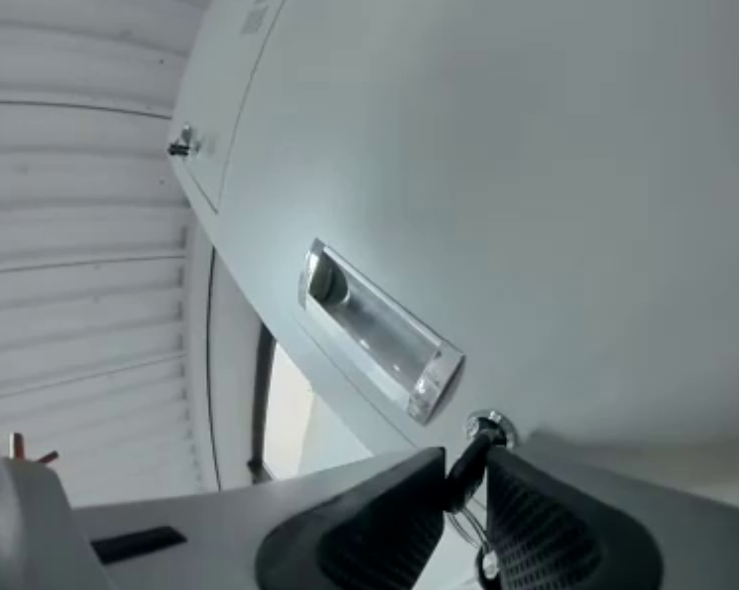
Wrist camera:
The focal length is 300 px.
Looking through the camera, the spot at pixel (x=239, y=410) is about 87.4 inches away.
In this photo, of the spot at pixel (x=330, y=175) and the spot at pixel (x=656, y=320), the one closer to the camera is the spot at pixel (x=656, y=320).
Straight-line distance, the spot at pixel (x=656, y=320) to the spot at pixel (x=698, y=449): 1.7 inches.
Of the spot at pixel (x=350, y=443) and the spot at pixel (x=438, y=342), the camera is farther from the spot at pixel (x=350, y=443).
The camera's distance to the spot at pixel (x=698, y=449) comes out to 1.8 inches.
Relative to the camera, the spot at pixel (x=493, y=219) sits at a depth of 3.6 inches.
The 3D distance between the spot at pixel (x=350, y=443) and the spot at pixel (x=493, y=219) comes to 60.5 inches.
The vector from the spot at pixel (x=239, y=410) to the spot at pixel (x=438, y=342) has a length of 97.9 inches.
